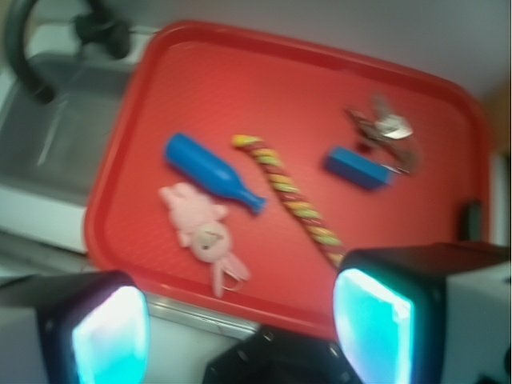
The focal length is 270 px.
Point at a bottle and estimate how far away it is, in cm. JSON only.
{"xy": [210, 170], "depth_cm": 24.0}
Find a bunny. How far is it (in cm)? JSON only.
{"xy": [205, 233], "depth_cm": 22.5}
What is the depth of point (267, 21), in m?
0.287
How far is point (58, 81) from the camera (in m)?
0.294
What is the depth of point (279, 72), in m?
0.298
